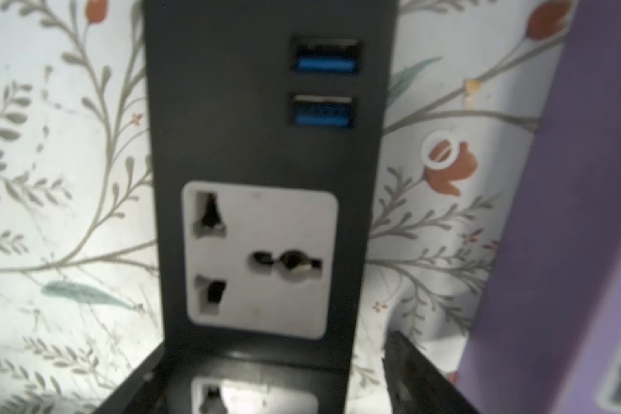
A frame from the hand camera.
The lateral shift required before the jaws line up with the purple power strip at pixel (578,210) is 69 millimetres right.
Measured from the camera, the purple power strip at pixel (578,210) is 64 millimetres away.
